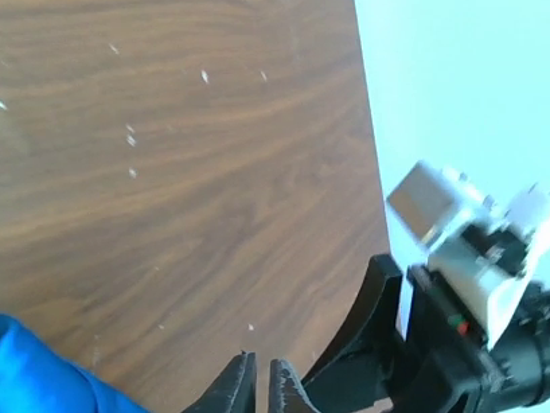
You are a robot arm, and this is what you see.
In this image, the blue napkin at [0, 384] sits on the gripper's left.
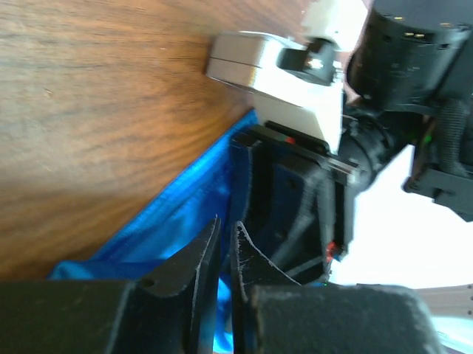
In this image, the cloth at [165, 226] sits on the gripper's left.
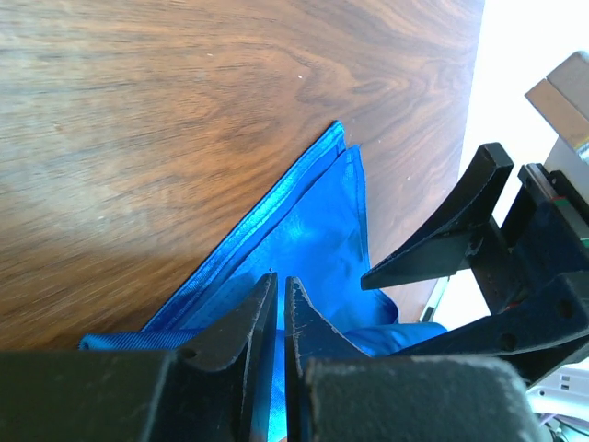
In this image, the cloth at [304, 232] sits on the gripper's right.
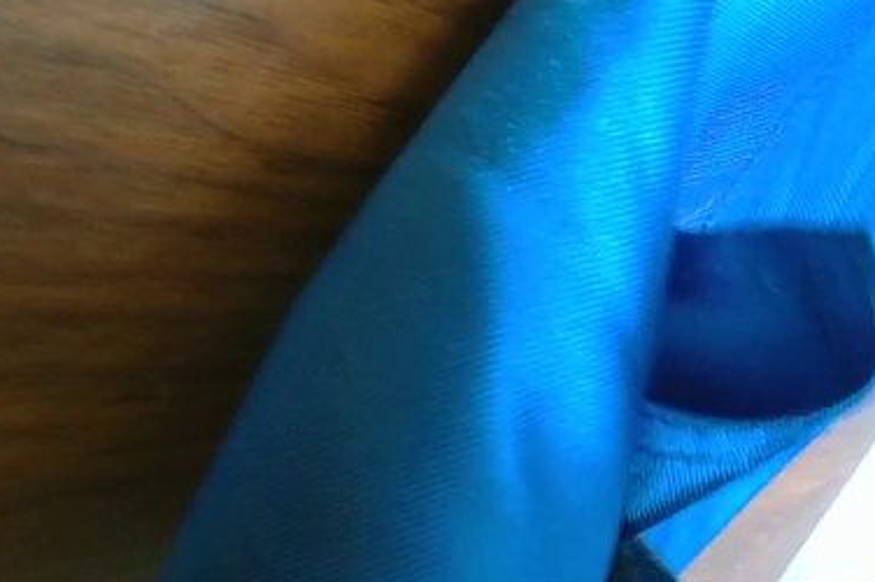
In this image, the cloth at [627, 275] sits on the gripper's right.
